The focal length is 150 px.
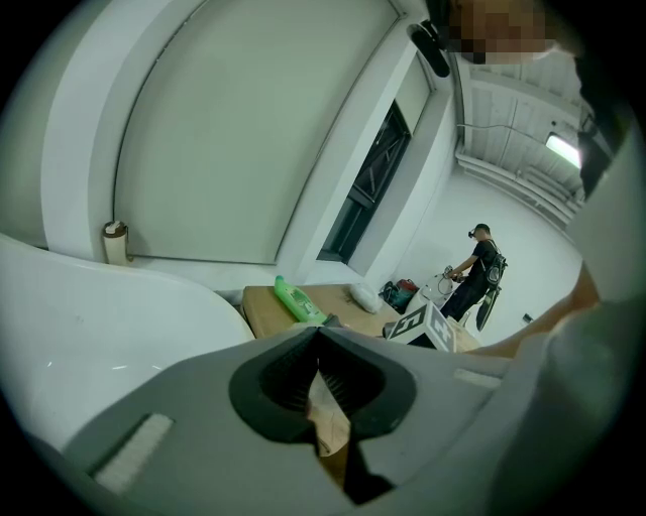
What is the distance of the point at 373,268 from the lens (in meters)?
1.493

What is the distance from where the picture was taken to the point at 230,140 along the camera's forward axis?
0.437m

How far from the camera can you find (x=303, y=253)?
74.6 centimetres

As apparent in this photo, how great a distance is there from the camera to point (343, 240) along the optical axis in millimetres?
1590

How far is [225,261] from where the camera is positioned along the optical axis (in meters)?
0.698

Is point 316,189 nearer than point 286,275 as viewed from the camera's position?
Yes

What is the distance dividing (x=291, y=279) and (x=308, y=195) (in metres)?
0.450

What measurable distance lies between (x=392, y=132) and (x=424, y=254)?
1942 millimetres

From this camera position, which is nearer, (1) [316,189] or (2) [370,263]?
(1) [316,189]

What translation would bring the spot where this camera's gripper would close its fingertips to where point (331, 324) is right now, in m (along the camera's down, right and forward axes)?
(0.156, 0.022, 0.339)

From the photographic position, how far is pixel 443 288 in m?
1.644

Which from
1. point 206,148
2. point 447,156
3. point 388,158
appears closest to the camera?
point 206,148

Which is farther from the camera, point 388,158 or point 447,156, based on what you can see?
point 447,156

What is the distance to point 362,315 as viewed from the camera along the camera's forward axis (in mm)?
635

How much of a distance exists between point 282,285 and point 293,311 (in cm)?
9.6

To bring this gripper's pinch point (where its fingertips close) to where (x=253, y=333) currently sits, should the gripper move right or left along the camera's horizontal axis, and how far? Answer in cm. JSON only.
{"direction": "left", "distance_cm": 19.7}

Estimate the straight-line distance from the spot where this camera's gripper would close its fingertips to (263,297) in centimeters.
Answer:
40.4

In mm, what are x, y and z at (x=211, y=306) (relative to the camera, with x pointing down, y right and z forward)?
(152, -333, 389)

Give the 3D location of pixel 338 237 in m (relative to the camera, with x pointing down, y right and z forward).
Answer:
(-0.210, 0.179, 1.626)

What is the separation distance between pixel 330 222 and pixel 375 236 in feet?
2.614

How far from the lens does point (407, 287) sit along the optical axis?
2184 millimetres

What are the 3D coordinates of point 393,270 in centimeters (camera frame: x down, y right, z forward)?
(20.5, 104.5, 211.5)

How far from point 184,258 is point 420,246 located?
9.518ft

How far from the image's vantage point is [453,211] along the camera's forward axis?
1.986 m

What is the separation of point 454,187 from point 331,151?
8.610ft

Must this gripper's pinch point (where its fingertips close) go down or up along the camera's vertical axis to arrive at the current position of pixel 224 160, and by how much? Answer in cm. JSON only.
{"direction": "up", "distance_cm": 42.2}

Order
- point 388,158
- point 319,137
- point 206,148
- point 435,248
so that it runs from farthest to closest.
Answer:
1. point 435,248
2. point 388,158
3. point 319,137
4. point 206,148
